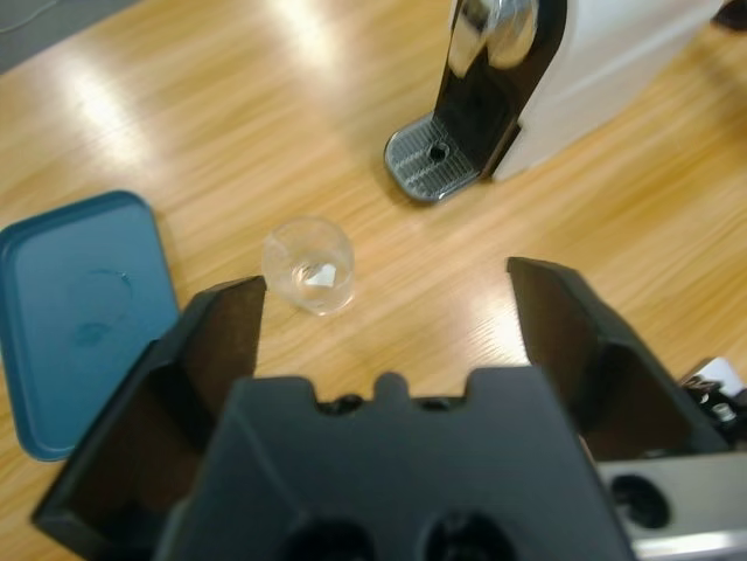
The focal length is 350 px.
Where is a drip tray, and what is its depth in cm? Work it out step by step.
Location: (424, 158)
Endpoints: (401, 129), (451, 194)
Size in pixels = sqrt((451 - 401)^2 + (194 - 129)^2) = 82 px
Physical size: about 8.4 cm
Distance = focal length * physical size / size in pixels = 350 * 8.4 / 82 = 35.9 cm
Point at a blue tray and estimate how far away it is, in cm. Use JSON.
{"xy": [86, 292], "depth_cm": 33.9}
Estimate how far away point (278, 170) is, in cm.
37.0
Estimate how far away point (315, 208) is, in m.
0.364
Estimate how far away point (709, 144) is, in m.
0.394
